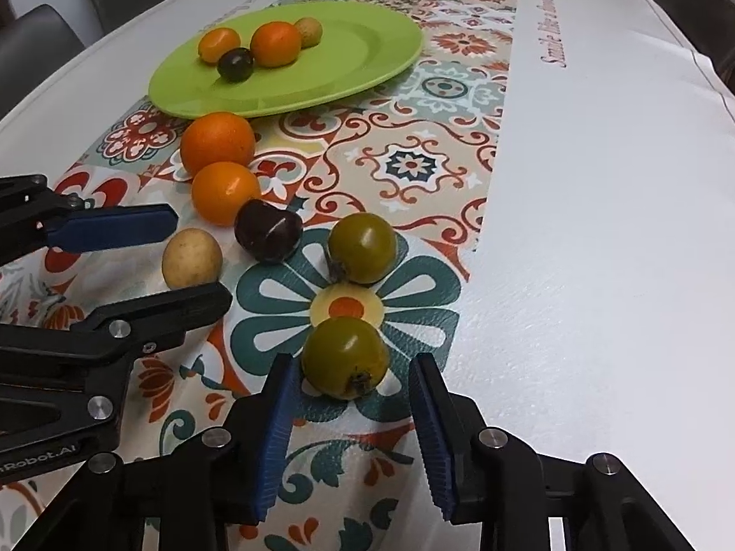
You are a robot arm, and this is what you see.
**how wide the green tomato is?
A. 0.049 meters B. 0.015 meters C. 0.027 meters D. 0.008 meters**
C. 0.027 meters

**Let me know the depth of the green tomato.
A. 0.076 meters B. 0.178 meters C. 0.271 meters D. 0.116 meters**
D. 0.116 meters

